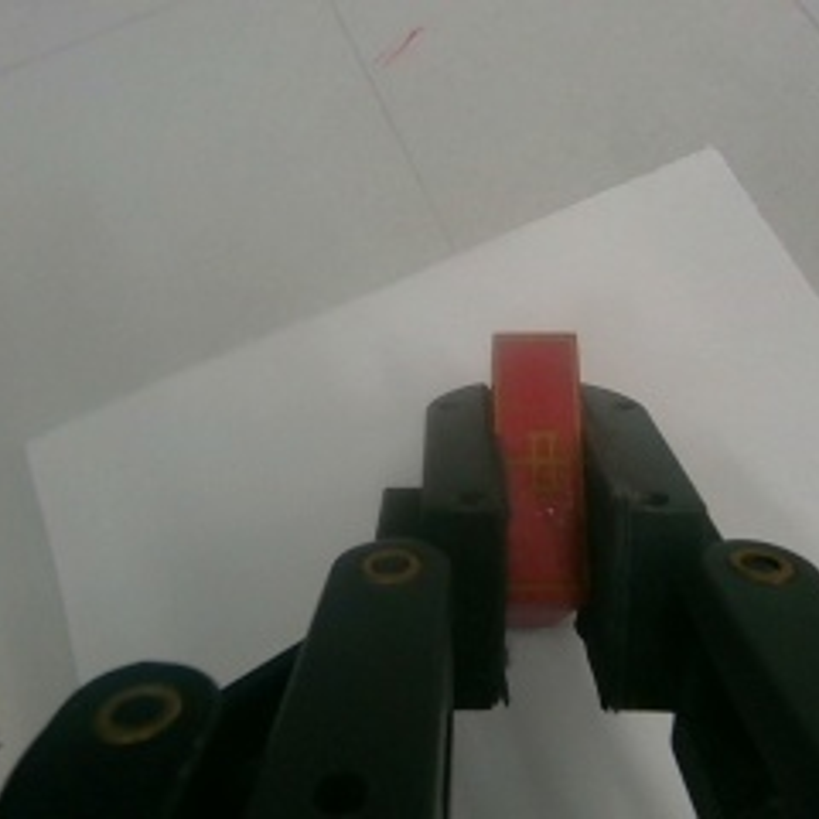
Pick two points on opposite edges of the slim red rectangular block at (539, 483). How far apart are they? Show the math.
Actual span ≈ 3.7 cm
Edges: (535, 331), (543, 621)
Span in the image = sqrt((543 - 535)^2 + (621 - 331)^2) = 290 px
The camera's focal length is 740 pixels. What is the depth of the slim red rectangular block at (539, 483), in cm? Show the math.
Distance from the camera = focal length * actual span / span in the image = 740 * 3.7 / 290 = 9.4 cm
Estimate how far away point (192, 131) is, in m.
0.165
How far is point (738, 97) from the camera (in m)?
0.153
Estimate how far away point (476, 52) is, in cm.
16.4
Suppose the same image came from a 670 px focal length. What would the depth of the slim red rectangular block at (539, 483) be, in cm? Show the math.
Distance from the camera = focal length * actual span / span in the image = 670 * 3.7 / 290 = 8.5 cm
